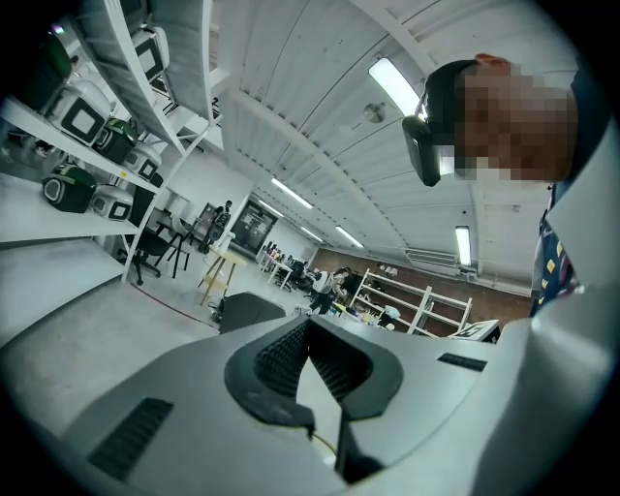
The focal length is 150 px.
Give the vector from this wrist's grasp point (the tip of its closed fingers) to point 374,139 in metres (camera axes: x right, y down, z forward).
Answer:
(0.845, -1.457, 1.482)

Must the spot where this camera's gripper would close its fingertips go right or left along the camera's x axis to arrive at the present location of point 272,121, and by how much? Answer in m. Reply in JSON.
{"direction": "left", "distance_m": 0.591}

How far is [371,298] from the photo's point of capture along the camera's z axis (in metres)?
4.308

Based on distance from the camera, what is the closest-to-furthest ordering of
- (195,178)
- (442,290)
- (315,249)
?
(442,290), (195,178), (315,249)

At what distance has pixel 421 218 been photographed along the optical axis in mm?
2389

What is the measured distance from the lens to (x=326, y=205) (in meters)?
4.180

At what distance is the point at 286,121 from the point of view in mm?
1929

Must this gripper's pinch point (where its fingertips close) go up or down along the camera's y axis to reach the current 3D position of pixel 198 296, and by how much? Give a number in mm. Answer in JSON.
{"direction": "down", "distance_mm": 654}

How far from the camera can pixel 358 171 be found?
2323 millimetres

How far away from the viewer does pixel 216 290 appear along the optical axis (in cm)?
216.4

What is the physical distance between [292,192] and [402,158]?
251.6 cm

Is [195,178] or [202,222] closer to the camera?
[195,178]

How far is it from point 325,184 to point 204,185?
343.4 centimetres

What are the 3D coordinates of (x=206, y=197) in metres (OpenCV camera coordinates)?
(-3.016, -1.440, 3.666)

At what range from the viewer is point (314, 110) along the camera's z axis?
5.180 ft

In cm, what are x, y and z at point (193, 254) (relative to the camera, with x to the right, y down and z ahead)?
(-281.0, 19.8, 299.1)

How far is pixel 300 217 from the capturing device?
5688 mm

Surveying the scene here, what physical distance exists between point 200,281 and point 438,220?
4.324m

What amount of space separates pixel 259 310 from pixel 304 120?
98.37 inches

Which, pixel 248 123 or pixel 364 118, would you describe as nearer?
pixel 364 118

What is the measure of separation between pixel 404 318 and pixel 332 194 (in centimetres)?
373.9

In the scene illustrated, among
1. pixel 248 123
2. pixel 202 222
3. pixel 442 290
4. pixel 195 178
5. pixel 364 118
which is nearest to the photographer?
pixel 364 118

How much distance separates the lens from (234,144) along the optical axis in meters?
3.118

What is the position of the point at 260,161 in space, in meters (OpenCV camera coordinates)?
(-1.358, -2.329, 3.574)

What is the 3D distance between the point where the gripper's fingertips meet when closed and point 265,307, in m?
0.854

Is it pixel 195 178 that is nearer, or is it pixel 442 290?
pixel 442 290

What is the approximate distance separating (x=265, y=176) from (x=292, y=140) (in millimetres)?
2431
